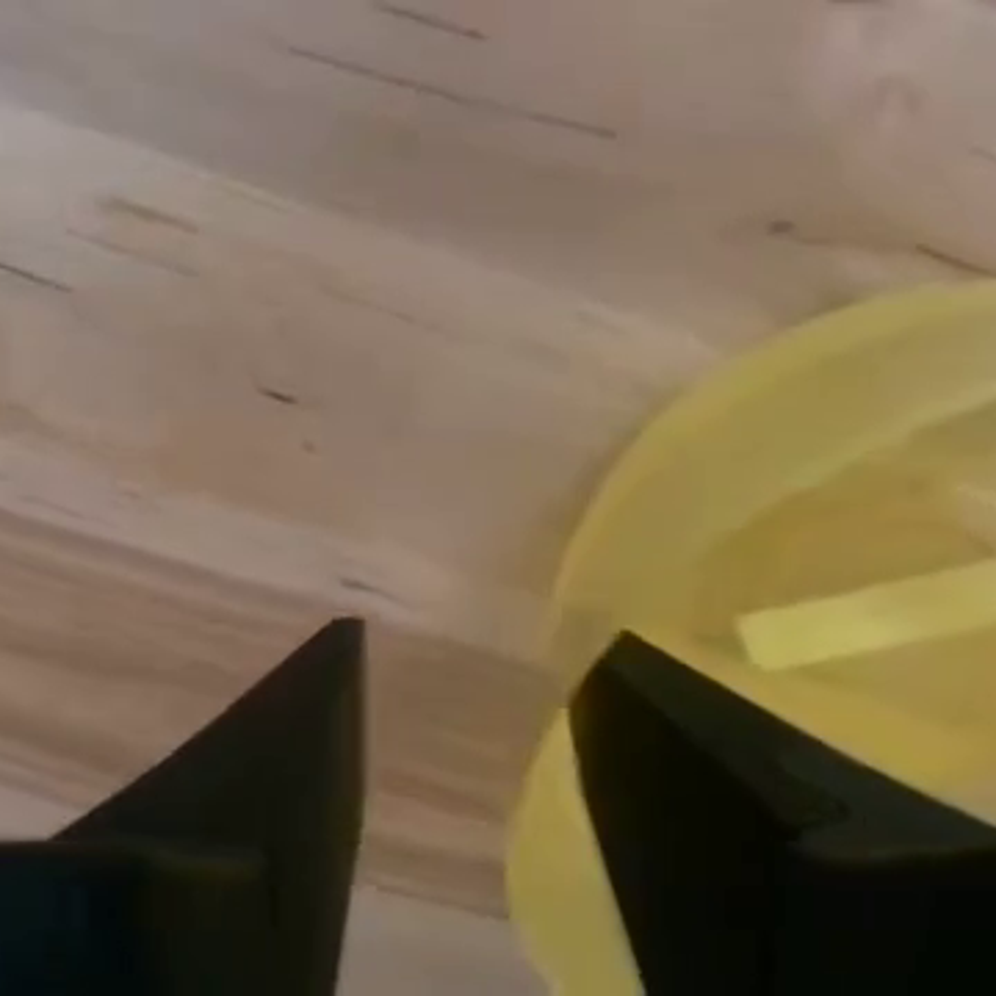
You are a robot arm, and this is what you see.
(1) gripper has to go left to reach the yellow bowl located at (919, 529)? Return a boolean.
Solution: false
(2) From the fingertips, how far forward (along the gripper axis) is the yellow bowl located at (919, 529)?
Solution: 0.021 m
